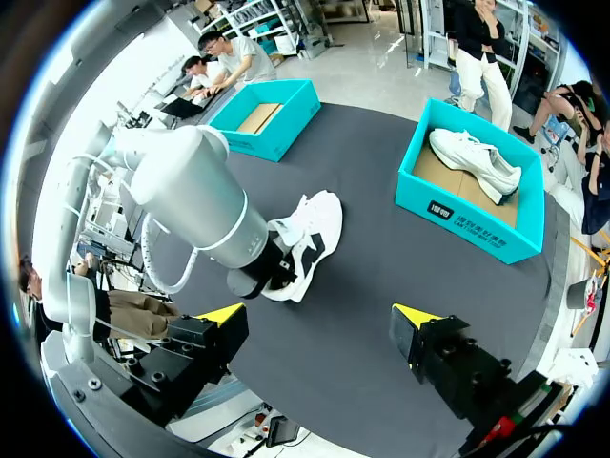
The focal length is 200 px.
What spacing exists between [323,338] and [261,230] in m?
0.32

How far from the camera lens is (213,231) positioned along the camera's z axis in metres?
0.20

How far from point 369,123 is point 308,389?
80.9 centimetres

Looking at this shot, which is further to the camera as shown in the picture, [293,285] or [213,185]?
[293,285]

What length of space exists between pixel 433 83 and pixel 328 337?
2600 mm

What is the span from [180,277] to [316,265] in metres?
0.56

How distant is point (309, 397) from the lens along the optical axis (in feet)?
1.28

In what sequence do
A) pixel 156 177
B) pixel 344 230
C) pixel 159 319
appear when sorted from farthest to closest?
1. pixel 159 319
2. pixel 344 230
3. pixel 156 177

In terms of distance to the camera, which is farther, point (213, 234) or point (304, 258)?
point (304, 258)

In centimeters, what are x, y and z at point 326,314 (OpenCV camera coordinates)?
(1.5, 18.8, 44.9)

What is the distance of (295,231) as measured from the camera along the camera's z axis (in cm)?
45.1

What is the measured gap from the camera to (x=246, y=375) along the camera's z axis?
1.478ft

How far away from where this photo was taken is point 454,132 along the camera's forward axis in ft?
1.43

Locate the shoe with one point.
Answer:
(308, 235)

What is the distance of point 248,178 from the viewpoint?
65.2cm

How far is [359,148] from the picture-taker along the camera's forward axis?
558mm

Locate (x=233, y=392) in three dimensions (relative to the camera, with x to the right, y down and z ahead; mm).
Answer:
(-377, 692, 615)

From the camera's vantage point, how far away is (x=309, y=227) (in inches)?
18.36
